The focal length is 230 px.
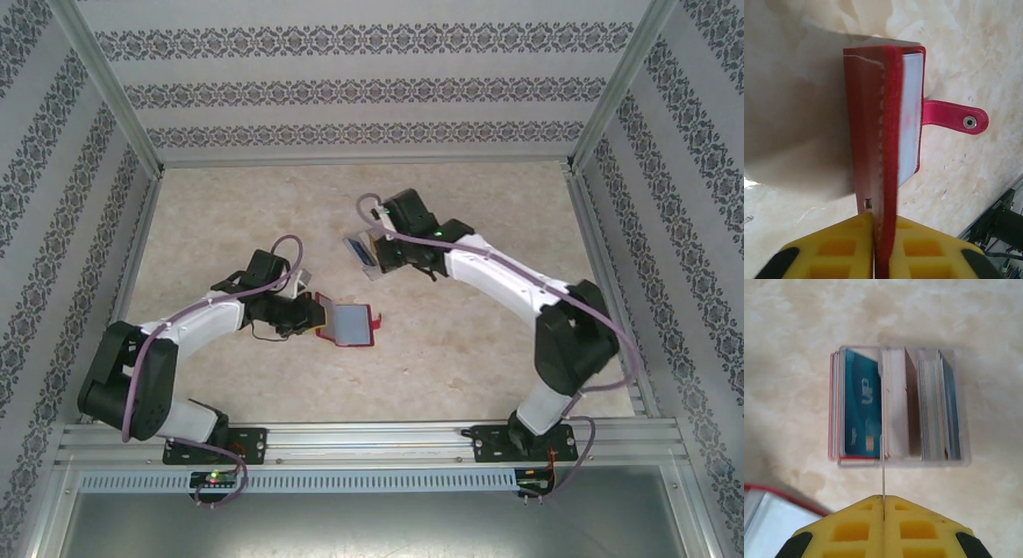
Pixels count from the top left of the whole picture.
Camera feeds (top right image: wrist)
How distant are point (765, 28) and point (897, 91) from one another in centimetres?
7.6

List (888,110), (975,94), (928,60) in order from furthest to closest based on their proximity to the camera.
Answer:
1. (975,94)
2. (928,60)
3. (888,110)

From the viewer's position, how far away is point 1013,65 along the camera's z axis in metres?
0.312

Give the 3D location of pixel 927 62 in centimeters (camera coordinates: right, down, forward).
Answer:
(3.5, -6.0, 18.0)

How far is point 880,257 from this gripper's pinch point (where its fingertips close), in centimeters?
2.9

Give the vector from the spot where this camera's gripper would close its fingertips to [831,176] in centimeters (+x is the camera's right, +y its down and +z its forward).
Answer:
(-3.2, -1.2, 5.0)

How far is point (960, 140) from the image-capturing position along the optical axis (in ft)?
0.859

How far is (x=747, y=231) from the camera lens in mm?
115

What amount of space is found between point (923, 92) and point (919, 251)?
5.50 inches

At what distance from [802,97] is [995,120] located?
0.950 feet

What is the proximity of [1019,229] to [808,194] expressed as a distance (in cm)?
42.3

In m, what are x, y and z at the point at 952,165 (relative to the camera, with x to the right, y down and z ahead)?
(0.079, 0.030, 0.265)

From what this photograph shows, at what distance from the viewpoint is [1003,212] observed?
446mm

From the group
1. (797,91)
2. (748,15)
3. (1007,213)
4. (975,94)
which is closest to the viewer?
(748,15)

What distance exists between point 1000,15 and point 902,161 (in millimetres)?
206

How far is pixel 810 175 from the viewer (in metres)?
0.133

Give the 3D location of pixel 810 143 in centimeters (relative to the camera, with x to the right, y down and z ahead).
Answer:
(-4.1, 0.2, 12.7)

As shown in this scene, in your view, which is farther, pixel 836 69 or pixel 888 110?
pixel 836 69

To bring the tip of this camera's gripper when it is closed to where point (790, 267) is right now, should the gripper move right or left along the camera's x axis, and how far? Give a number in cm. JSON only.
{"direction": "left", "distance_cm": 2.1}

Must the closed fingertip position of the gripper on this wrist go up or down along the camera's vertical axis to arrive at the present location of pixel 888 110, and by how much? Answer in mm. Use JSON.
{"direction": "up", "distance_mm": 42}

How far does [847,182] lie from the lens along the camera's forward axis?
0.156 meters

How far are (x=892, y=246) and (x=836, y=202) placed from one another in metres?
0.097

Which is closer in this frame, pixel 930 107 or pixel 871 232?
pixel 871 232

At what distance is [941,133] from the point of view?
227mm

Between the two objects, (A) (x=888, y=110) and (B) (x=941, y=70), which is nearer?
(A) (x=888, y=110)

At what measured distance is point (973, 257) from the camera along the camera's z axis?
60mm

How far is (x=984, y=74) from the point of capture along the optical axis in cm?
25.8
